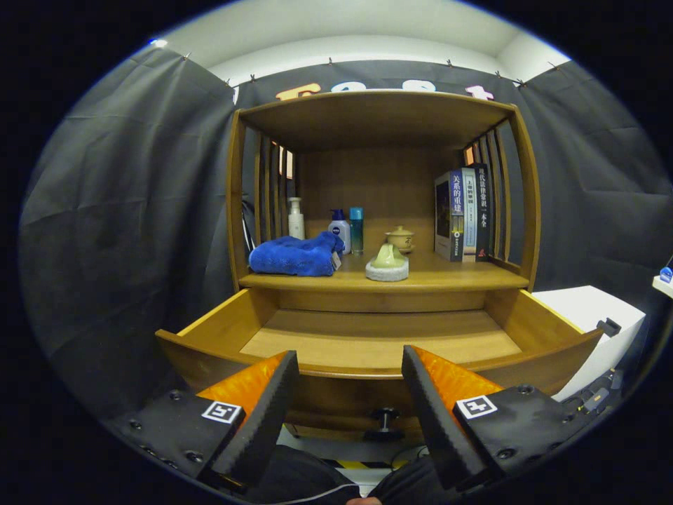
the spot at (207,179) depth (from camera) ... 991 mm
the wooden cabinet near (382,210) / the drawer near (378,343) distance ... 468 mm
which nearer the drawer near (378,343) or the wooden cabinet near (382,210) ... the drawer
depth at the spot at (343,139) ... 587 mm
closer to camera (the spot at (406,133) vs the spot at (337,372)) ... the spot at (337,372)
